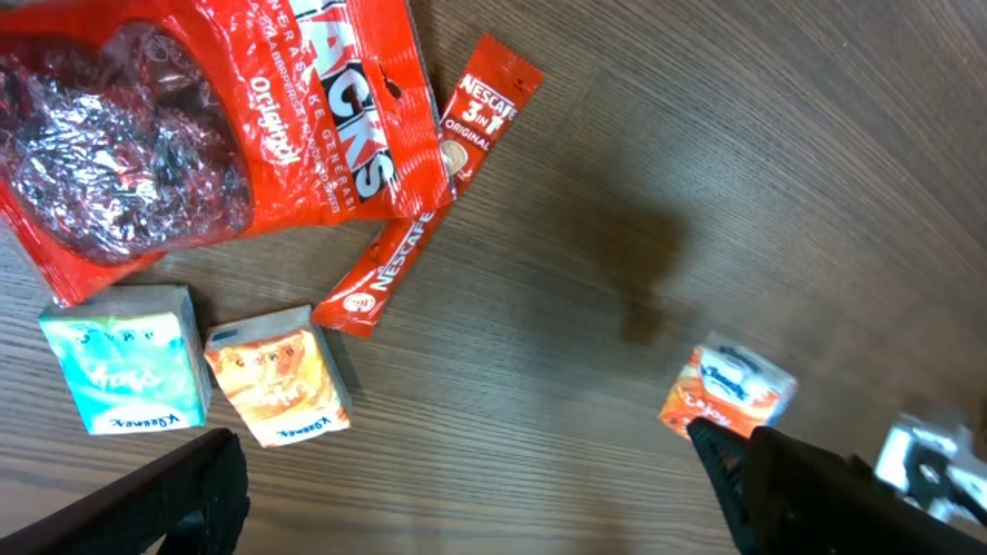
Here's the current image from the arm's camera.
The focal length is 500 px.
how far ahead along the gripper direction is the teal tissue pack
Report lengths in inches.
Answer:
4.3 inches
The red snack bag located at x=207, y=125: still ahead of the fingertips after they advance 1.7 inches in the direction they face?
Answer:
yes
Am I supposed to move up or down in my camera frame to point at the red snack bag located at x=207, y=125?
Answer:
up
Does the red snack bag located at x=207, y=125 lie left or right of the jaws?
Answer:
left
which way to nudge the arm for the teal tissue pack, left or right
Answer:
left
